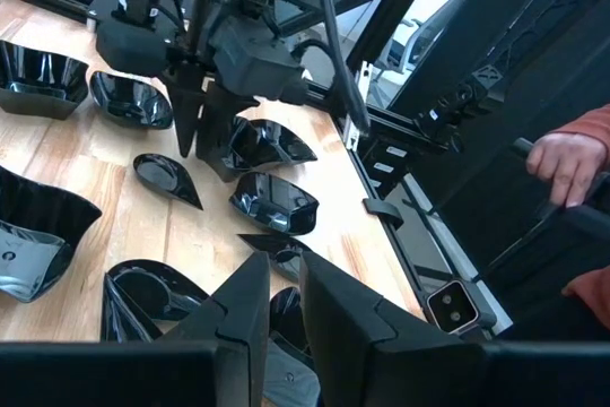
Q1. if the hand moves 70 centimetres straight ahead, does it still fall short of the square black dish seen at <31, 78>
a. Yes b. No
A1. b.

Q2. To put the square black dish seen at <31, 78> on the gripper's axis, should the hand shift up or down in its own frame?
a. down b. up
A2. b.

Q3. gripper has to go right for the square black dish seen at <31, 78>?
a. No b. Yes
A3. a.

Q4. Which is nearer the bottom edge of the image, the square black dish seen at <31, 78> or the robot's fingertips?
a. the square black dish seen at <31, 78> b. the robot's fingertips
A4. b.

